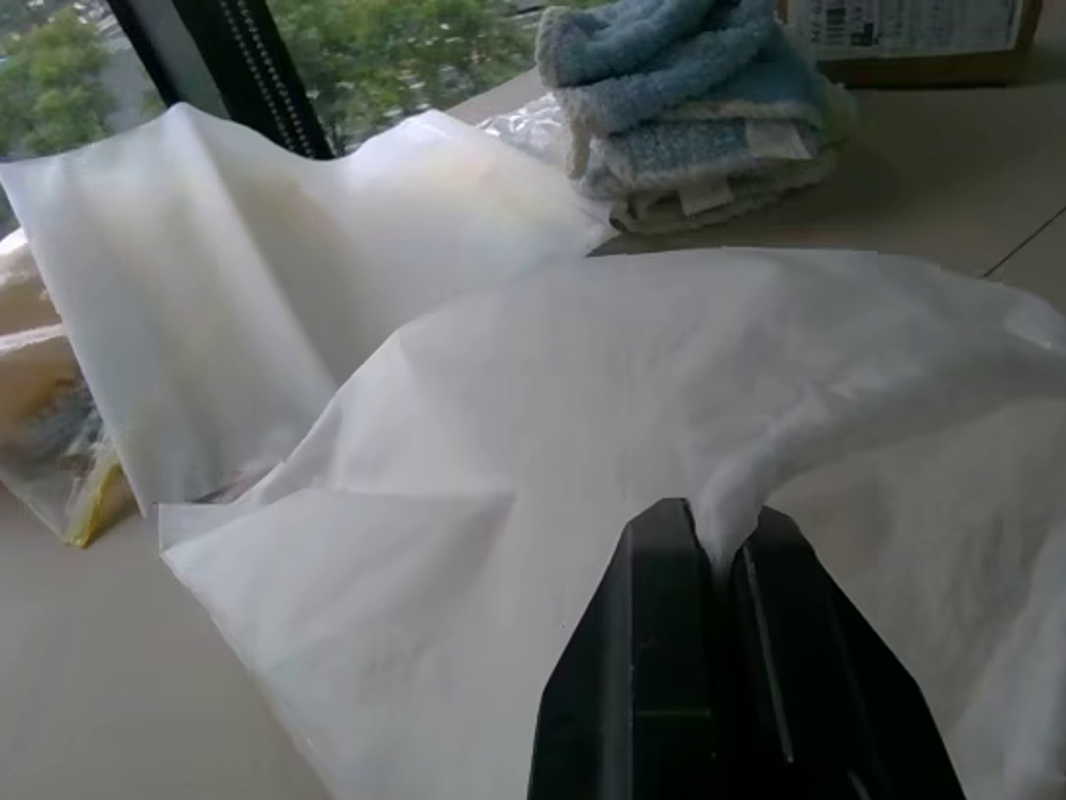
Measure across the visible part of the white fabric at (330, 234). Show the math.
Real size: about 21.3 cm
Edge pixels: (73, 344), (520, 153)
Size in pixels = sqrt((520 - 73)^2 + (344 - 153)^2) = 486 px
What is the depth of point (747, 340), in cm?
12.0
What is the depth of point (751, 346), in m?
0.119
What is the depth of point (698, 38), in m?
0.317
